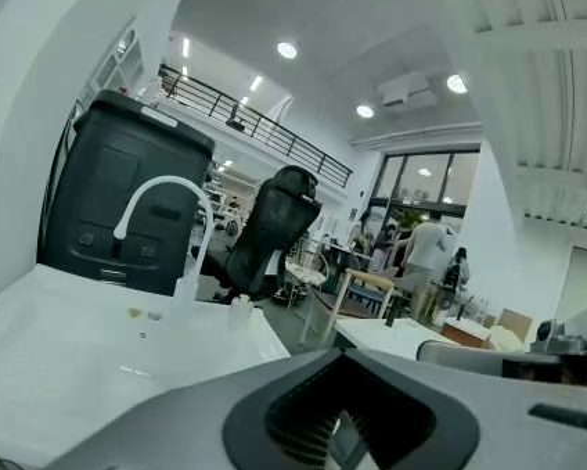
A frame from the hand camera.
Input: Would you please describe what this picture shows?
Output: A tilted wide-angle view of a bright, high-ceilinged indoor space with a sink and tap, a large dark case, several chairs, a railed upper level, and a few people standing near a large window, with part of a gripper in the foreground.
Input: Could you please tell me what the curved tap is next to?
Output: The curved tap is next to the sink basin, in front of a large dark case.
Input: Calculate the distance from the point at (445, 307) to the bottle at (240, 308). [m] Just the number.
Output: 3.73
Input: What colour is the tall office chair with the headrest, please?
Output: The tall office chair is black.
